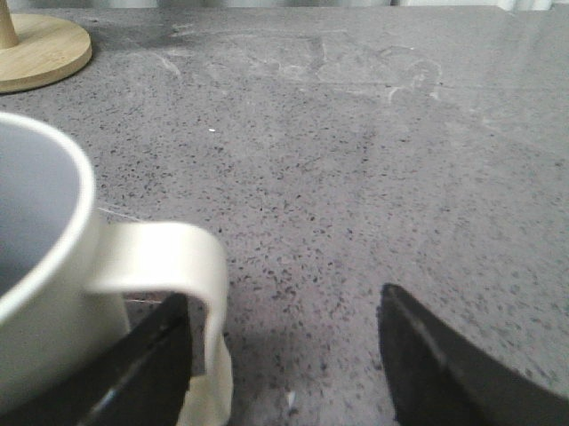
| the spot at <214, 330> or the spot at <538, 145> in front | spot at <214, 330> |
| the spot at <541, 204> camera range (meters) | 0.237 |
| the spot at <518, 378> distance to camera (meters) | 0.073 |
| the spot at <180, 358> ↔ the spot at <377, 248> distance (meters) | 0.119 |
